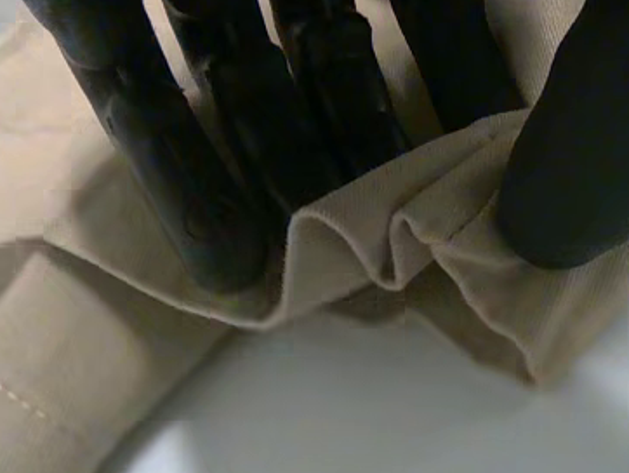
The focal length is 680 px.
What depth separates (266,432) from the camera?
251 millimetres

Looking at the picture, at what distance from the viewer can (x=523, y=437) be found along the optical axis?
0.224 meters

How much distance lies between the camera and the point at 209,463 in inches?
9.74

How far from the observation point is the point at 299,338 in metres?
0.278

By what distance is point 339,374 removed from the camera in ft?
0.857

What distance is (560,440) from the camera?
219 millimetres

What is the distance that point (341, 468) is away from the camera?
0.233 metres

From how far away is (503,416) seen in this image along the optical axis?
23.1 centimetres

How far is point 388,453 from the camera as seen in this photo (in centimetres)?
23.2
